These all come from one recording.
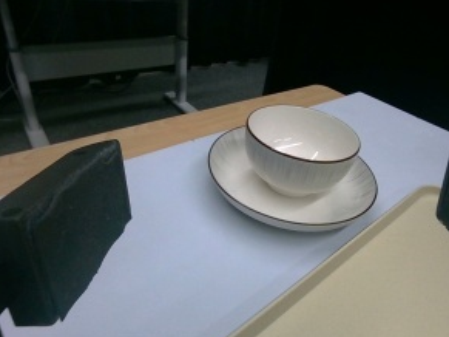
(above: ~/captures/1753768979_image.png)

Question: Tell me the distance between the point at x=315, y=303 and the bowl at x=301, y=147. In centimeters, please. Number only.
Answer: 18.4

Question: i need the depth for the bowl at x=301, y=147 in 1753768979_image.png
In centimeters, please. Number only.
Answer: 38.2

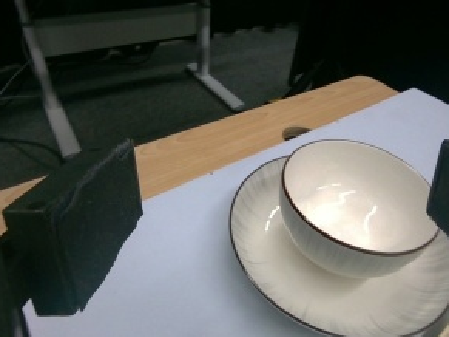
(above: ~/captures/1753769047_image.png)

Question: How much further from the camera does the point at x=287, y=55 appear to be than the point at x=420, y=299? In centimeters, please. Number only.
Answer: 199.5

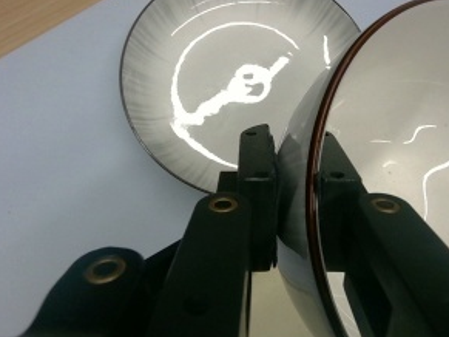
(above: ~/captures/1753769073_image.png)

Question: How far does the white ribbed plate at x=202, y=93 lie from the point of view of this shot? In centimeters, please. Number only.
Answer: 26.1

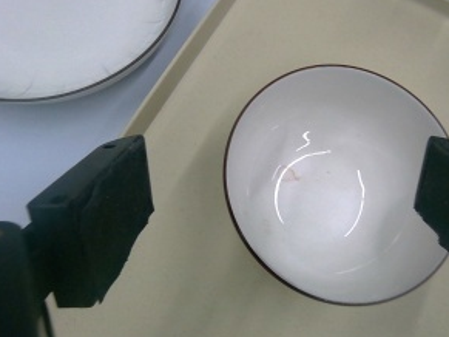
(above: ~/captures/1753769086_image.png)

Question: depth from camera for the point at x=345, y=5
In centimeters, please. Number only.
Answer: 25.7

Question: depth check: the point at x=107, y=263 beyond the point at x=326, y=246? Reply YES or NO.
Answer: NO

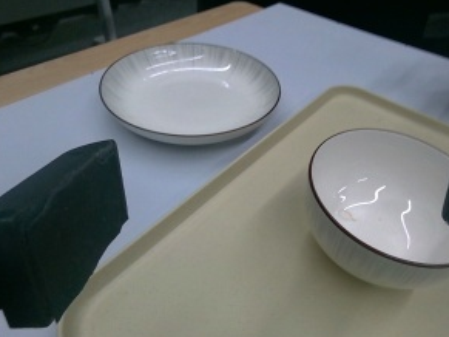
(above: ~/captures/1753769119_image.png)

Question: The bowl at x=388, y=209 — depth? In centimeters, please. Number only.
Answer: 24.0

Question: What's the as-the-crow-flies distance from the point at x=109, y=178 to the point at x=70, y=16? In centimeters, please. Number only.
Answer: 246.9

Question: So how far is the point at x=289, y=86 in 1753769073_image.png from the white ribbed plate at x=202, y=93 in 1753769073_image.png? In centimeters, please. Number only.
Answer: 6.8

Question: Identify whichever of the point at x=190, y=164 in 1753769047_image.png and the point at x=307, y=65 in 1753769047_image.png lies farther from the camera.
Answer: point at x=307, y=65 in 1753769047_image.png

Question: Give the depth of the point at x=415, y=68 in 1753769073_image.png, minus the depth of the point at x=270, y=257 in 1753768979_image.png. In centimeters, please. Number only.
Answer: -18.2

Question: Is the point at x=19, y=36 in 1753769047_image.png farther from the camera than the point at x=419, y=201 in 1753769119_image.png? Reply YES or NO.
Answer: YES

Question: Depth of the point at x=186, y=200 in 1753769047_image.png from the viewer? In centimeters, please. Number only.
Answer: 31.9

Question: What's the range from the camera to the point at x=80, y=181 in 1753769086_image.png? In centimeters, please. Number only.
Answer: 7.5

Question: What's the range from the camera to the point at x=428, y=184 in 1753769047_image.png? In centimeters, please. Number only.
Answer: 23.8

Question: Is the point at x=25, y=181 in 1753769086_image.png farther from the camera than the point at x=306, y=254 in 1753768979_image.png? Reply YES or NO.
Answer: NO

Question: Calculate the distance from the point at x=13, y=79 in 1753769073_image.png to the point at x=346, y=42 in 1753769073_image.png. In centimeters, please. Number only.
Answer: 25.3

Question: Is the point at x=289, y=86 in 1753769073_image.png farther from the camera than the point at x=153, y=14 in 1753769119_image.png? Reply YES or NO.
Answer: NO

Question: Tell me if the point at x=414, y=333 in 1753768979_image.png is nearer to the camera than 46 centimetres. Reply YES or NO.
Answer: YES

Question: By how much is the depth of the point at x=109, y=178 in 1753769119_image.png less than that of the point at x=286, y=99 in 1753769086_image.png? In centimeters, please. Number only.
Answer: 10.9

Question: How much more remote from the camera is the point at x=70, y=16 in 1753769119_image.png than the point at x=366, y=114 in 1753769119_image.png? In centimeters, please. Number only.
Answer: 180.1

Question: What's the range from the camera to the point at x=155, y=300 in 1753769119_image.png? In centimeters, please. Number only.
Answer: 21.5

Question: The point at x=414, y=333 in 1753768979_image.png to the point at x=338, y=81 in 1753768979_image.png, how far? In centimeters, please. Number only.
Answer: 94.1

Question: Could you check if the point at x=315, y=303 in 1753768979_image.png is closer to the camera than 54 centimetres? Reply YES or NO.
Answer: YES

